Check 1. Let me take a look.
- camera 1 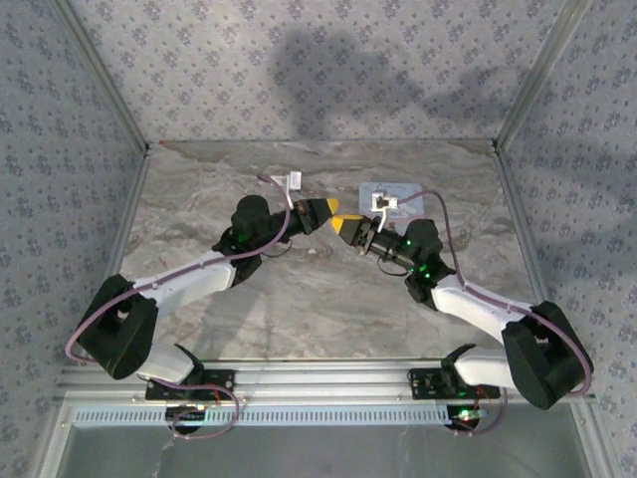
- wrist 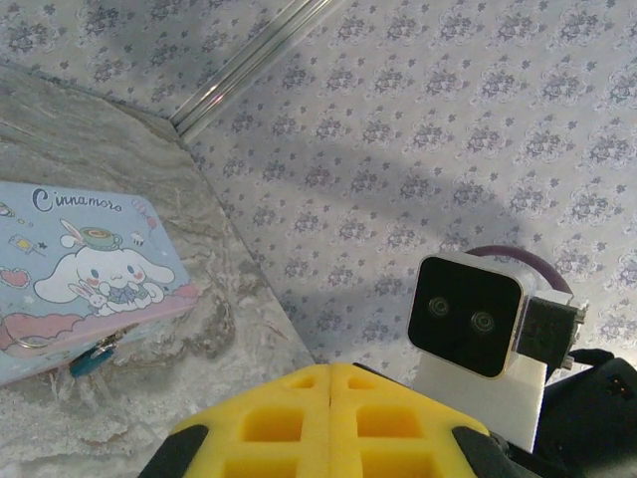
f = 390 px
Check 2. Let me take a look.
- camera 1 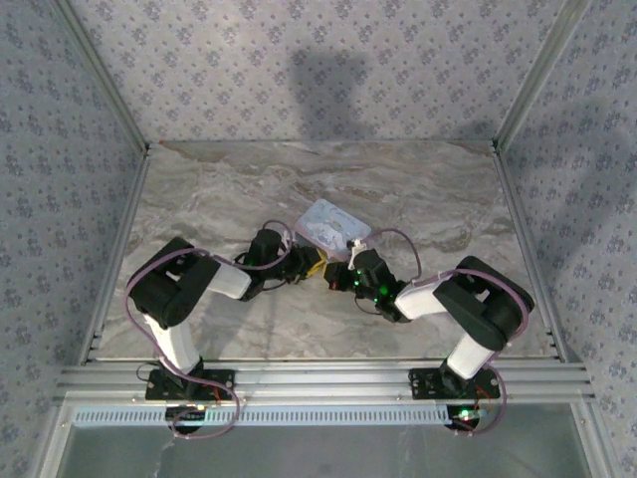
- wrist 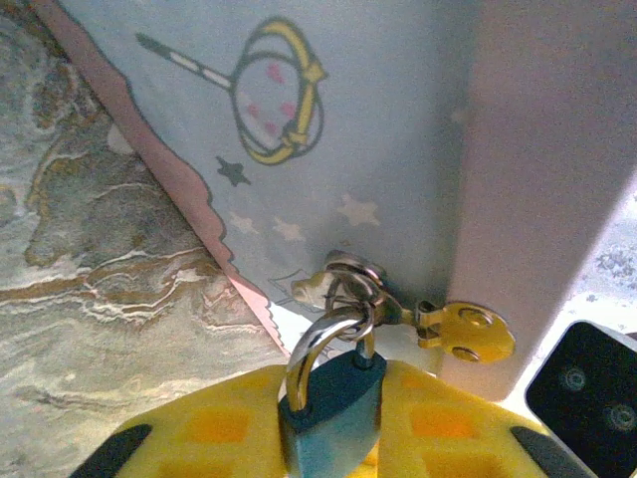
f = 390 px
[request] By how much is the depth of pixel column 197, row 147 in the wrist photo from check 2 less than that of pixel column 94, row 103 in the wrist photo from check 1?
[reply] 49.0 cm
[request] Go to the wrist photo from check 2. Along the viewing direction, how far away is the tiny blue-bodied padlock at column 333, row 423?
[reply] 7.8 cm
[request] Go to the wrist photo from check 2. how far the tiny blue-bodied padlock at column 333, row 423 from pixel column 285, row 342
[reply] 6.6 cm
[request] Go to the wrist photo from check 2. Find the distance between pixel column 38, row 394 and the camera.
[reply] 6.8 cm
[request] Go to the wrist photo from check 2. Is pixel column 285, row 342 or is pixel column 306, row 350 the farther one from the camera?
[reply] pixel column 285, row 342
